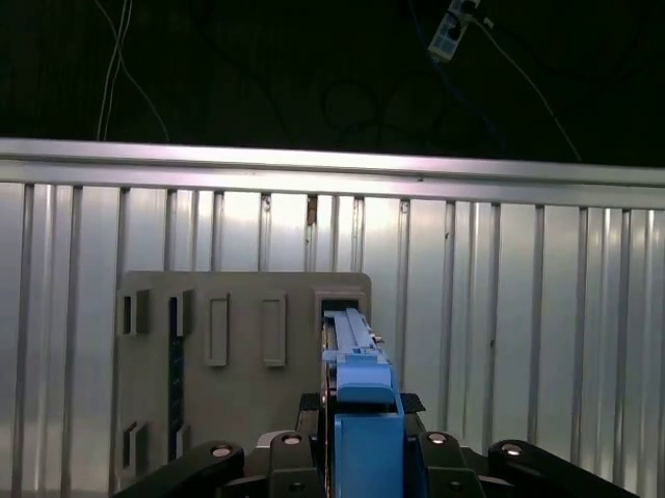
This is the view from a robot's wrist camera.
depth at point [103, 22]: 1178 mm
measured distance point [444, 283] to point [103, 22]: 1312 mm
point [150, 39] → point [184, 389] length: 1181 mm
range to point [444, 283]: 360 mm
